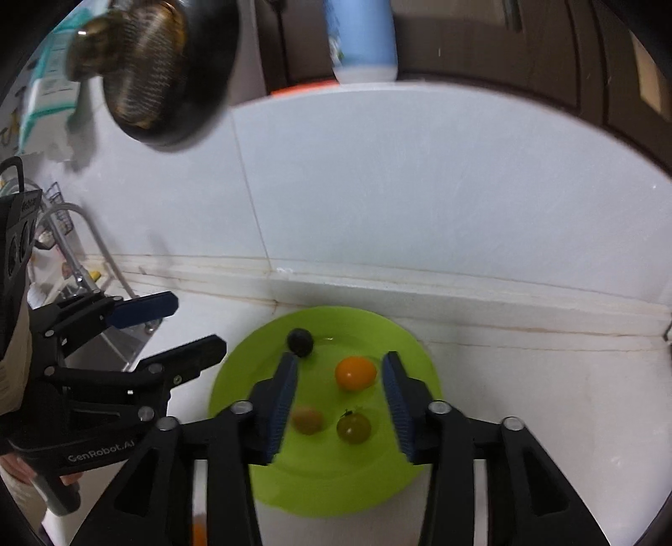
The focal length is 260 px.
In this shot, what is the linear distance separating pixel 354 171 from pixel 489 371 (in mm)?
238

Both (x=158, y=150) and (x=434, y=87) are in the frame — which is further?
(x=158, y=150)

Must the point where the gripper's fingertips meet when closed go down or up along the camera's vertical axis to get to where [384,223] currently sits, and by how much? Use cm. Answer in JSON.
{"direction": "up", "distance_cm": 9.9}

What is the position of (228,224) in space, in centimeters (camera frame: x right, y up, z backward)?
(-13.4, 7.8, -28.7)

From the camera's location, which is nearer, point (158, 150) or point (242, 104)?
point (242, 104)

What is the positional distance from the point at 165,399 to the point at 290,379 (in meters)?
0.059

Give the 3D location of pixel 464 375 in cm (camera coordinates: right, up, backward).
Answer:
(12.7, -8.8, -23.1)

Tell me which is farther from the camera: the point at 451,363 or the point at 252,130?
the point at 451,363

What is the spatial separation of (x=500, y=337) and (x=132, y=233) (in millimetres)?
587

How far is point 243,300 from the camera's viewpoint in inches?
13.72

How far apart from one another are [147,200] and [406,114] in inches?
14.07

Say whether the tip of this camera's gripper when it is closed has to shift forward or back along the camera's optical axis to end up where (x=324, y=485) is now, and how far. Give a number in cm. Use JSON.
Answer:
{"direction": "forward", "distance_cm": 3.1}

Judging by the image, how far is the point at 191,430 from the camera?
6.5cm

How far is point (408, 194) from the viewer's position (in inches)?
8.42

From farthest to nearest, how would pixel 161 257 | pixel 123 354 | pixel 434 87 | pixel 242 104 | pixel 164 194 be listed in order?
pixel 161 257 > pixel 123 354 > pixel 164 194 > pixel 242 104 > pixel 434 87

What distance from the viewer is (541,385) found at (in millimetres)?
201

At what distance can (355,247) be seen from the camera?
10.53 inches

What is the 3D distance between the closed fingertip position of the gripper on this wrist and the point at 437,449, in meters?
0.072

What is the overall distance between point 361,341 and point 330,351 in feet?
0.110

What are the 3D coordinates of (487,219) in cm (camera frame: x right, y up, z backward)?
(13.6, 6.4, -20.6)

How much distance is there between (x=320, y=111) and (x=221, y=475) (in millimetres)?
235

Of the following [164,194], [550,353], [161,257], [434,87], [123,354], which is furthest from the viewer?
[161,257]

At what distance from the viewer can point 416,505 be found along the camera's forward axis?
5.76 inches

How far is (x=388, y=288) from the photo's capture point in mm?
277

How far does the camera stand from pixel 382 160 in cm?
19.9

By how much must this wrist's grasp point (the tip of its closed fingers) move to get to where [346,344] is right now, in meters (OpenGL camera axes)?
(0.006, -0.022, -0.141)

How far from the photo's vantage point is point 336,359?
25.8 centimetres
